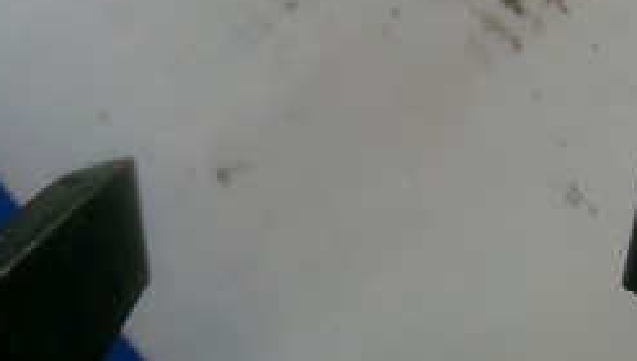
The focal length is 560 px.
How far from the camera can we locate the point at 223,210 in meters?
0.243

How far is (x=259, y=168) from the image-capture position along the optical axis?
23.8 centimetres

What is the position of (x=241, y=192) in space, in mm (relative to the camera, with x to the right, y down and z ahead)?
(-33, 5, 241)

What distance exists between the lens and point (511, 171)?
22.5 centimetres

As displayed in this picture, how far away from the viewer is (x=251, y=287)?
0.249 meters

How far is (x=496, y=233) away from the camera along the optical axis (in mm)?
230

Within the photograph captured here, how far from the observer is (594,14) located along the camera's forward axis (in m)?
0.210

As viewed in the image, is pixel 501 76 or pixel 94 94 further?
pixel 94 94

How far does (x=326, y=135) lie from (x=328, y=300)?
7.2 centimetres

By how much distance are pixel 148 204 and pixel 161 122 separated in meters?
0.037

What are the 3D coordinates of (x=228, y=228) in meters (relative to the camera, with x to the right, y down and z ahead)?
(-0.039, 0.021, 0.245)

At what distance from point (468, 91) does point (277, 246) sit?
0.337 ft

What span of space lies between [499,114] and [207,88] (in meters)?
0.120

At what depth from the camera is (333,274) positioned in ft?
0.796

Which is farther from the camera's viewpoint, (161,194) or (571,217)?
(161,194)

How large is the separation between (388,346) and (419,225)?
56mm

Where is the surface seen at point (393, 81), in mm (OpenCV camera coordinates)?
(30, -40, 224)

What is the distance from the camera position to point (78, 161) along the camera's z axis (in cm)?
24.7

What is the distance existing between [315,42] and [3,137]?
146 mm

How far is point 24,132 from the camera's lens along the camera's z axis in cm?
24.8

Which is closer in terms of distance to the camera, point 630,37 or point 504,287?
point 630,37
